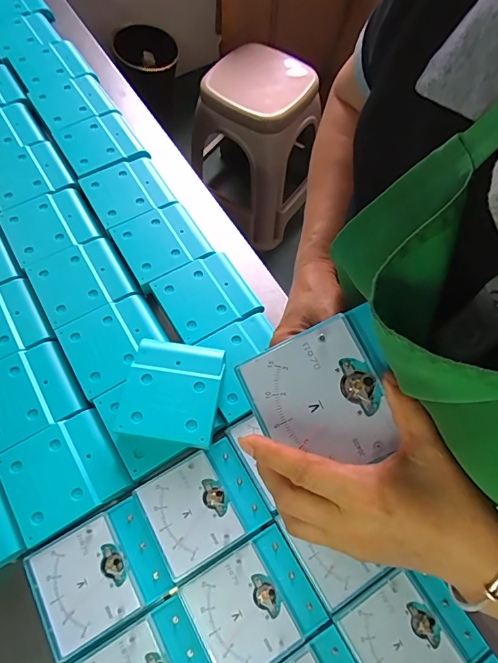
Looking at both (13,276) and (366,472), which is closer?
(366,472)

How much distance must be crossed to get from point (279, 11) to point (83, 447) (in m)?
1.427

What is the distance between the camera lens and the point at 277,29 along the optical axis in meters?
1.348

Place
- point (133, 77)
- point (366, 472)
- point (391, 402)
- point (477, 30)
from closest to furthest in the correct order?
1. point (477, 30)
2. point (366, 472)
3. point (391, 402)
4. point (133, 77)

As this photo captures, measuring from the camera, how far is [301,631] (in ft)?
1.306

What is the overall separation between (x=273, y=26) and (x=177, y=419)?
1387 millimetres

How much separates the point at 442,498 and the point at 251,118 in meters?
1.177

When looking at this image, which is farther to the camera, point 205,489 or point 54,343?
point 54,343

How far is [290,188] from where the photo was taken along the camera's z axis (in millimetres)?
1611

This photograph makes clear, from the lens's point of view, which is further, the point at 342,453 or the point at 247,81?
the point at 247,81

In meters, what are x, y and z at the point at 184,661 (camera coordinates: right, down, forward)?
(-0.059, 0.301, 0.387)

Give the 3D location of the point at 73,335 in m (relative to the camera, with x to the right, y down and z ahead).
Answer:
(-0.208, 0.004, 0.504)

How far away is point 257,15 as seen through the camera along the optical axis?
4.173 ft

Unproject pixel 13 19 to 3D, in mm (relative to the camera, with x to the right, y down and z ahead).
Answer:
(-404, -536, 729)

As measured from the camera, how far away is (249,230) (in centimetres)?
146.8

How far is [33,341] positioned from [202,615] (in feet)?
1.139

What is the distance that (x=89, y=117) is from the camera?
65.1 centimetres

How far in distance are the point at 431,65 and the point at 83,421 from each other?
440 mm

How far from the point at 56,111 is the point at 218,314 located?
42.5 cm

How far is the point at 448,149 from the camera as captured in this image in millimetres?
204

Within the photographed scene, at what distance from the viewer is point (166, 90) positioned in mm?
1737

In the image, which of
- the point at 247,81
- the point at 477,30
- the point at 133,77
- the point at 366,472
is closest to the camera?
the point at 477,30

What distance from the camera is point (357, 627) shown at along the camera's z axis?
1.310 ft
